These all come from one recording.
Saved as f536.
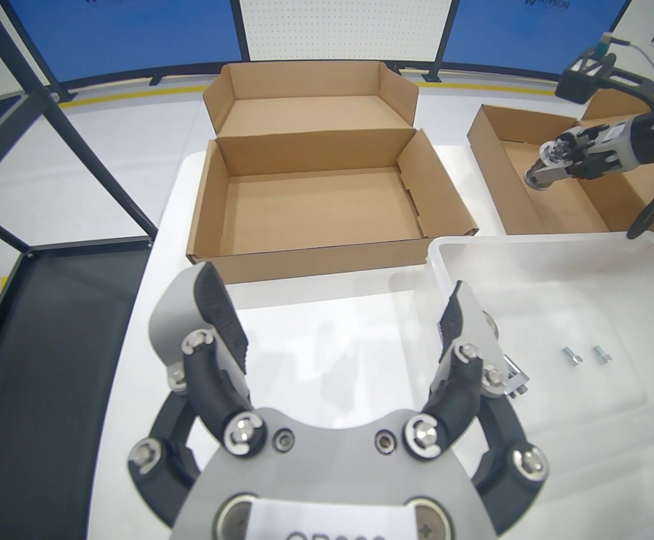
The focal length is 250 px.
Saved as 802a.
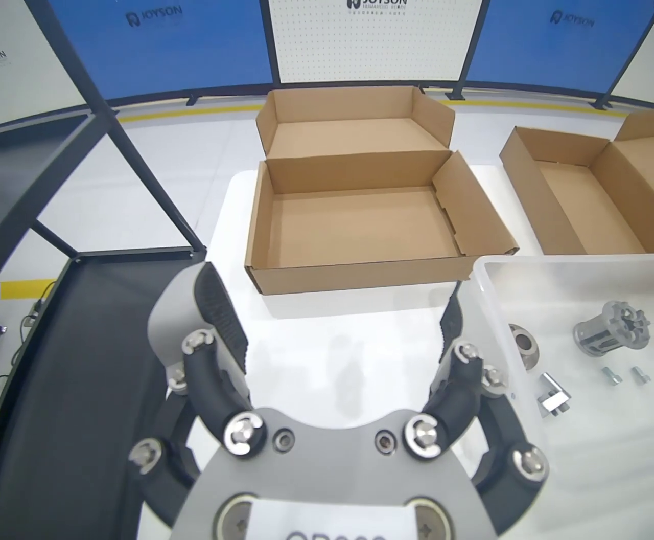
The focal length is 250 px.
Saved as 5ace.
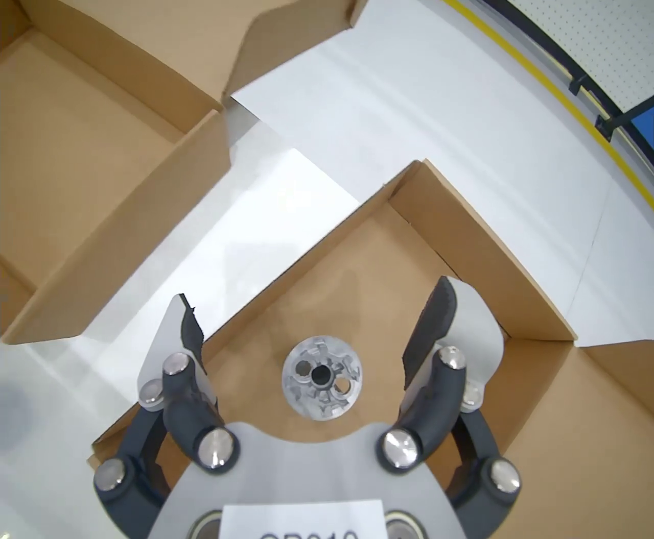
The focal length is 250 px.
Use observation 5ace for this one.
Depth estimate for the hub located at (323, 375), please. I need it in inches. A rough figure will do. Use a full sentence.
Looking through the camera, the hub located at (323, 375) is about 7 inches away.
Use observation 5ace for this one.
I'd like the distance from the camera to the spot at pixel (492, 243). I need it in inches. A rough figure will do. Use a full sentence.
From the lens, the spot at pixel (492, 243) is about 8 inches away.
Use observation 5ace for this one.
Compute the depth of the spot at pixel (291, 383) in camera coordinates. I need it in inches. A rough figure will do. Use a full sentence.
Measured from the camera, the spot at pixel (291, 383) is 7 inches away.
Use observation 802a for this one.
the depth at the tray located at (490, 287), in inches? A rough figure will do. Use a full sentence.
The z-distance from the camera to the tray located at (490, 287) is 9 inches.
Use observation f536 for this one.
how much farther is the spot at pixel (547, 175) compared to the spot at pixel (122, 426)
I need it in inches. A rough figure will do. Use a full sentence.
Seen from the camera, the spot at pixel (547, 175) lies further off than the spot at pixel (122, 426) by about 4 inches.
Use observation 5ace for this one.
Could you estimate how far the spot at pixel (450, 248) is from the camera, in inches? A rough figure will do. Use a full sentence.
The camera sees the spot at pixel (450, 248) at a depth of 10 inches.
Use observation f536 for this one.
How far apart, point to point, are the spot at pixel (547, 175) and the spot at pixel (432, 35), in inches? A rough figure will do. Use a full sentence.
Between the spot at pixel (547, 175) and the spot at pixel (432, 35), the distance is 75 inches.
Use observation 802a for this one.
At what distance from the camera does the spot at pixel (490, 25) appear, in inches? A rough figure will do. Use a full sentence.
Seen from the camera, the spot at pixel (490, 25) lies at a depth of 56 inches.
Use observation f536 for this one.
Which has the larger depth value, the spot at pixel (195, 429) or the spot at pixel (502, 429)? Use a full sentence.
Of the spot at pixel (195, 429) and the spot at pixel (502, 429), the more distant from the viewpoint is the spot at pixel (195, 429).
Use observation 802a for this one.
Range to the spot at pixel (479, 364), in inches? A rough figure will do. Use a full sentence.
In camera coordinates, the spot at pixel (479, 364) has a depth of 3 inches.
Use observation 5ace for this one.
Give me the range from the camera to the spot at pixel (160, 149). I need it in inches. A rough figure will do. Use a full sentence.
Relative to the camera, the spot at pixel (160, 149) sits at a depth of 9 inches.
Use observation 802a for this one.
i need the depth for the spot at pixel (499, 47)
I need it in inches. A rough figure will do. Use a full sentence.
Looking through the camera, the spot at pixel (499, 47) is about 59 inches away.
